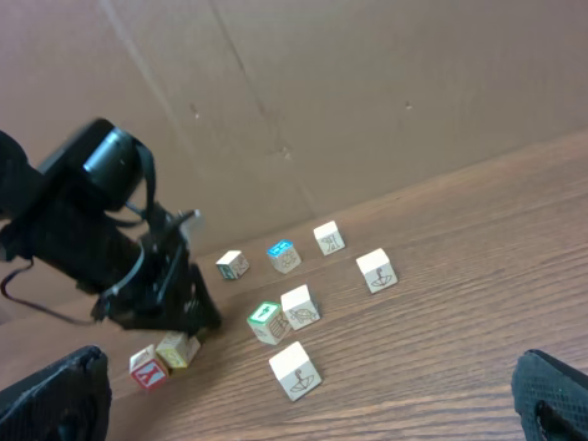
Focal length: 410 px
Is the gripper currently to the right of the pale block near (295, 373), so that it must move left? Yes.
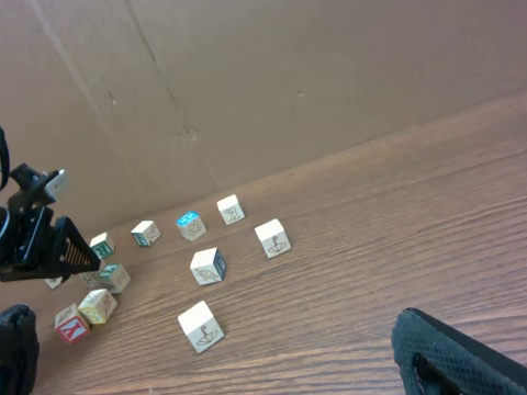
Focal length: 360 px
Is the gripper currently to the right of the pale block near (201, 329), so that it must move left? Yes.
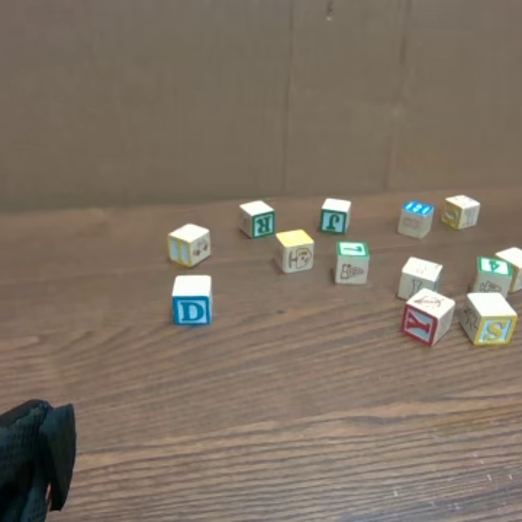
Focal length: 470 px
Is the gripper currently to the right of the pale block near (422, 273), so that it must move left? No.
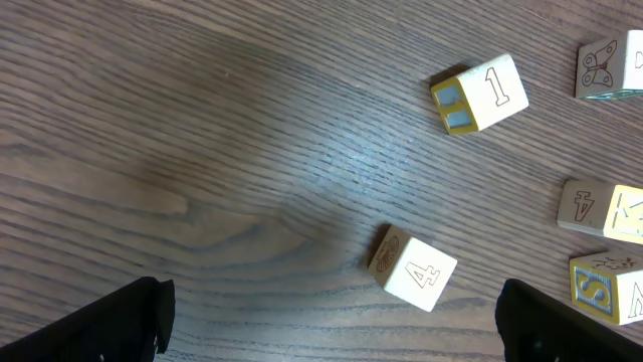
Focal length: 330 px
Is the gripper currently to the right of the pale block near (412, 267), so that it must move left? No.
